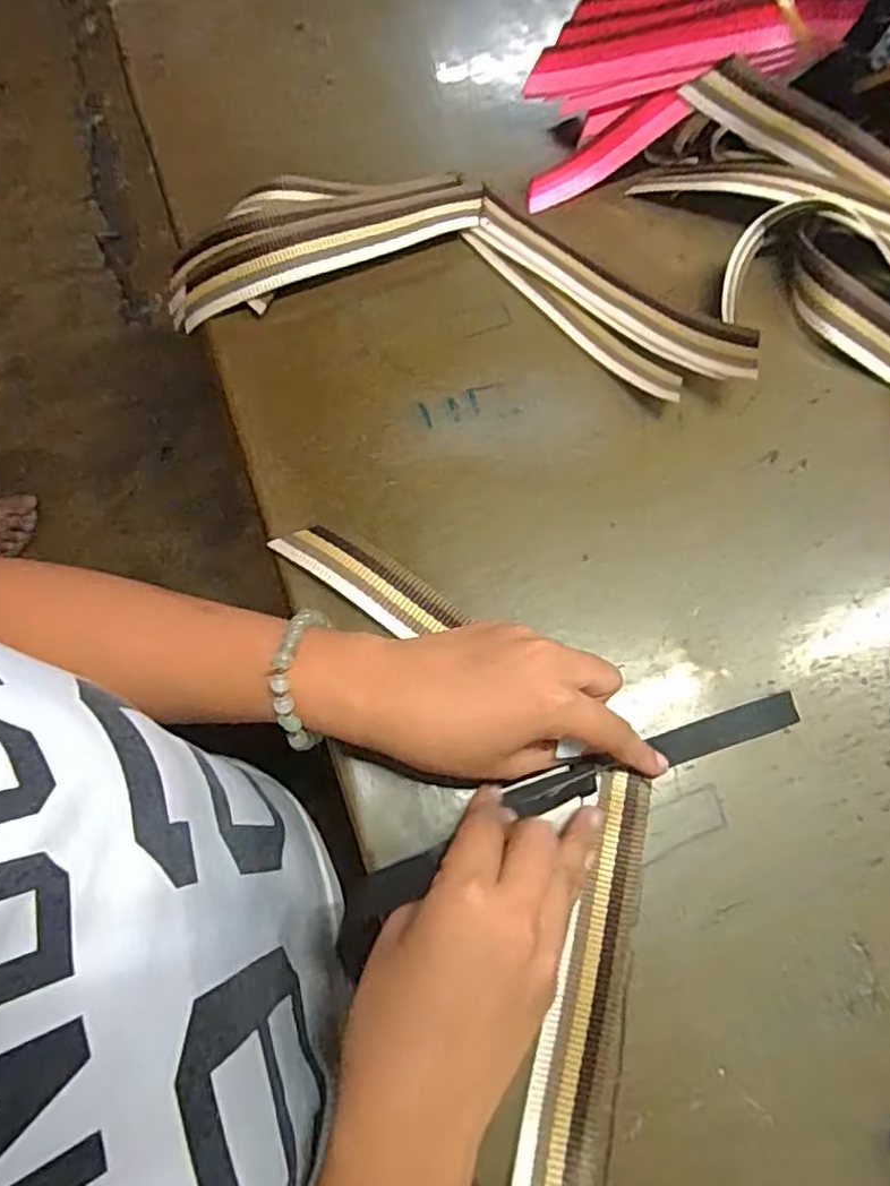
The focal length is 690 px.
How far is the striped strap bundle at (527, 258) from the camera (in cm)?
41.8
